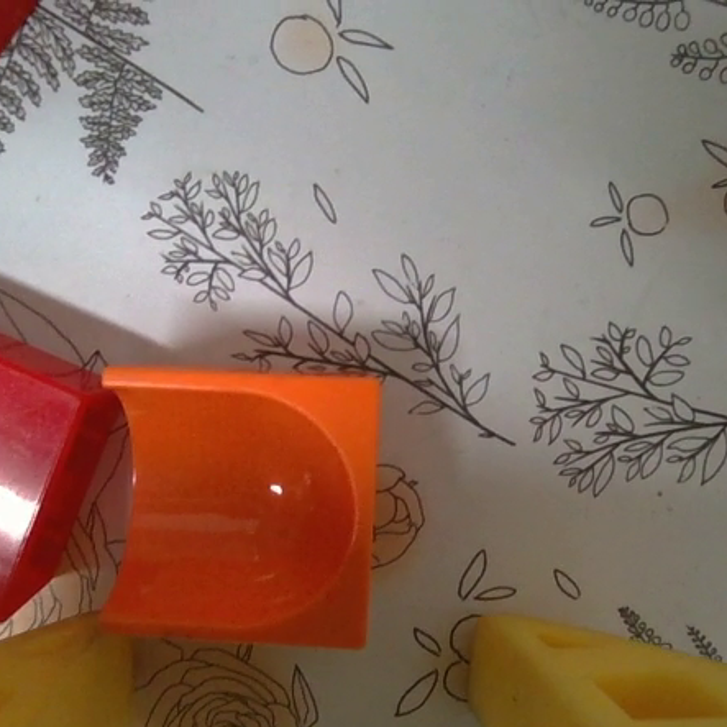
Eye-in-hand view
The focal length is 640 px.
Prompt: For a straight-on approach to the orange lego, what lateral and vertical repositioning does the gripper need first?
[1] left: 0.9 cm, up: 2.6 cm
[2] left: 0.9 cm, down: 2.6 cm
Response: 1

